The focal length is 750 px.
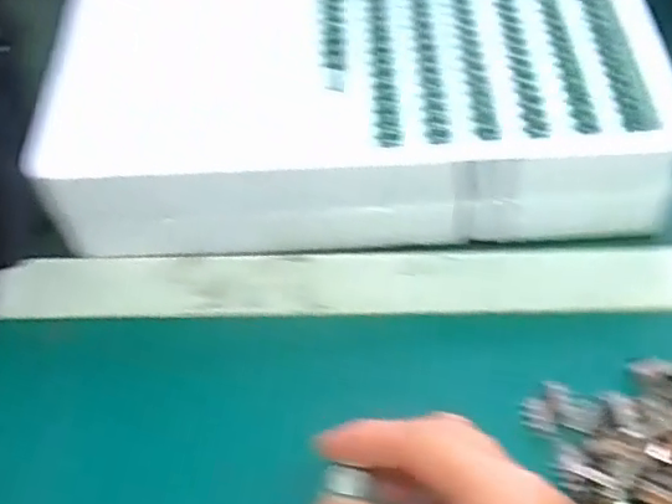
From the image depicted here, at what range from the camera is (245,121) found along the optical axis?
0.400m

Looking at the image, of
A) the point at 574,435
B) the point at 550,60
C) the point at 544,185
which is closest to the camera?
the point at 574,435

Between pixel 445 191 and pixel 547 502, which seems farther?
pixel 445 191

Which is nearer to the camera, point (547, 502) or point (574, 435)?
point (547, 502)

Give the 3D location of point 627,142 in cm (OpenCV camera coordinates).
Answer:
(14.5, -5.4, 37.2)

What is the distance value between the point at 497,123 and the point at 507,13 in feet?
0.329

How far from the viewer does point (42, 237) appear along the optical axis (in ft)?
1.340

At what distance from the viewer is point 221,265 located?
0.402 m

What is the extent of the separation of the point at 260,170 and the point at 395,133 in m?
0.072

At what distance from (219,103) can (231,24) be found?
0.221 feet

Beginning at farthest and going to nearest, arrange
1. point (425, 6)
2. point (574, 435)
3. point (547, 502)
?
point (425, 6), point (574, 435), point (547, 502)

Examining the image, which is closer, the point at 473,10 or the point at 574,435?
the point at 574,435

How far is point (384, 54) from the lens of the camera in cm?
43.4

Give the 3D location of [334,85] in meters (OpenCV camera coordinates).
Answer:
(0.000, -0.089, 0.421)

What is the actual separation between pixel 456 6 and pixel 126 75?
0.195 meters

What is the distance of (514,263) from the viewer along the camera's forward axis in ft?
1.255

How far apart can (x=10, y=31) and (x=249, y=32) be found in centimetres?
16.1

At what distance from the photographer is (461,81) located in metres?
0.412

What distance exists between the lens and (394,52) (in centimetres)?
43.3

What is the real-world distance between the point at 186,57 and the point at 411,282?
0.174m

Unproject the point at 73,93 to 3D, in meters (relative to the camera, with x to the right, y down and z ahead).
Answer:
(-0.133, -0.079, 0.404)

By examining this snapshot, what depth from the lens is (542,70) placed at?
16.36 inches

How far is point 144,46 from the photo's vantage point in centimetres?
42.8
